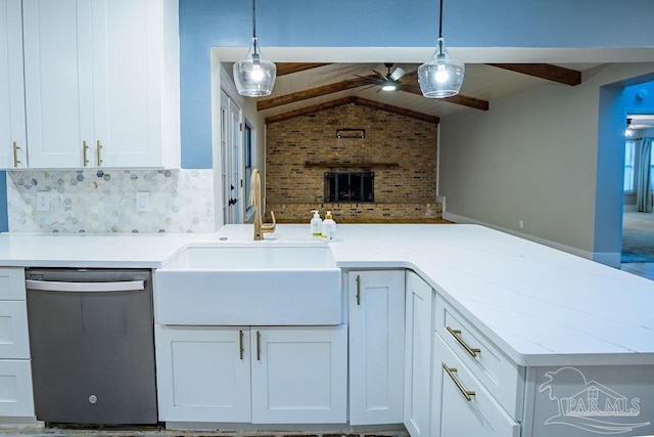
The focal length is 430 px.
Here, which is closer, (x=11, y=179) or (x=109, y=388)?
(x=109, y=388)

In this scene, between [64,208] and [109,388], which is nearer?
[109,388]

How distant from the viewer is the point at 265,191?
1062cm

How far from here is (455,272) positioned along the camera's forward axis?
159cm

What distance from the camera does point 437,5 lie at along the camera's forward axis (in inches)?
98.3

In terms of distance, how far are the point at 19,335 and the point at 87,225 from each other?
81cm

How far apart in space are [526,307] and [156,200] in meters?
2.08

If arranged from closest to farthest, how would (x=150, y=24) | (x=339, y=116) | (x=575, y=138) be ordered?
1. (x=150, y=24)
2. (x=575, y=138)
3. (x=339, y=116)

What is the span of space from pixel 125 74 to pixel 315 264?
1386 mm

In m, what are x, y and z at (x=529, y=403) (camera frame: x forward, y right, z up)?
(0.94, 0.44, -0.40)

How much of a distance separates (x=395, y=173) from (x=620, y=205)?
19.0 ft

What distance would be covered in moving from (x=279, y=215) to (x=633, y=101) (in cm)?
723

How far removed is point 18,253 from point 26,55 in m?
1.03

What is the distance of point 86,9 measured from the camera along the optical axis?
7.15 feet

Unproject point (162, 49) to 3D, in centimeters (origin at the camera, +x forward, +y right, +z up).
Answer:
(222, -84, 87)

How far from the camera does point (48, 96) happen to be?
222 centimetres

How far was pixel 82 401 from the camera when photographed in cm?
191

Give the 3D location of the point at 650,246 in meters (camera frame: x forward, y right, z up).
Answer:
(7.12, 5.34, -0.46)

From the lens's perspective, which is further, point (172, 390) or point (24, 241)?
point (24, 241)

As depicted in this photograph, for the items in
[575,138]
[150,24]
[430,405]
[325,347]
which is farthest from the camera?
[575,138]

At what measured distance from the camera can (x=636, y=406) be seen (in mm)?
943

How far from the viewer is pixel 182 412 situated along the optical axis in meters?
1.90

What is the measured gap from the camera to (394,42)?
2.51 metres
